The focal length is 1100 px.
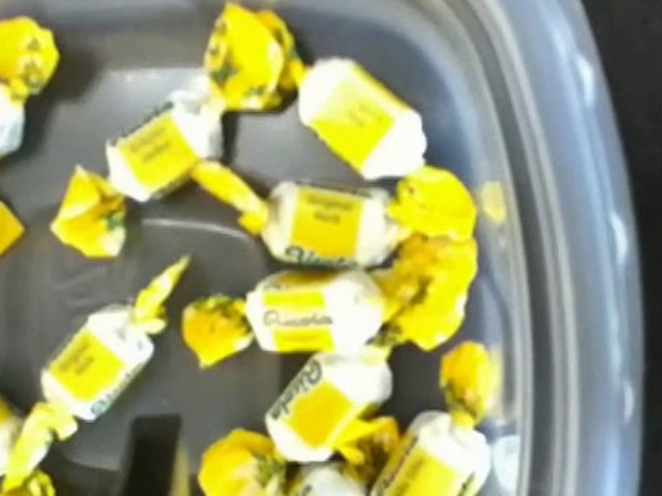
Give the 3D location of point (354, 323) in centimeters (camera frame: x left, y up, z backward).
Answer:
(-0.5, -1.5, -21.8)

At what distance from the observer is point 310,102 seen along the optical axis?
21.8 centimetres

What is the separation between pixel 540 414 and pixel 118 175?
96 millimetres

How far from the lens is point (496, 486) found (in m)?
0.224

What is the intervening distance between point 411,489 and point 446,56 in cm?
8.5

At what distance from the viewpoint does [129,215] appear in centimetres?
23.2

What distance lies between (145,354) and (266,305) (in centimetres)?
2.9

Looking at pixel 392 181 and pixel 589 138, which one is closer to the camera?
pixel 589 138

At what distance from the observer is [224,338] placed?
227 millimetres

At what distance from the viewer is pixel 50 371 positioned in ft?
0.740

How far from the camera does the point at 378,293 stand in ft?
0.726

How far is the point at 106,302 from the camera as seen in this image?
0.234m

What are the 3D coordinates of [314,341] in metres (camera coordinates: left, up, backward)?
(0.003, -0.019, -0.222)

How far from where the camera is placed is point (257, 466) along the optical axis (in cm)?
22.4

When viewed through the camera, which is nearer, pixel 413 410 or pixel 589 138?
pixel 589 138

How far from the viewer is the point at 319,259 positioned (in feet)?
0.732

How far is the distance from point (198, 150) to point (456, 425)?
7.6 centimetres

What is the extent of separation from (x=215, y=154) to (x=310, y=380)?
1.96 inches

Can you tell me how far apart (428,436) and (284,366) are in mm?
34

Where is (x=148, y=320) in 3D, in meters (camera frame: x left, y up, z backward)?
(0.038, -0.015, -0.226)
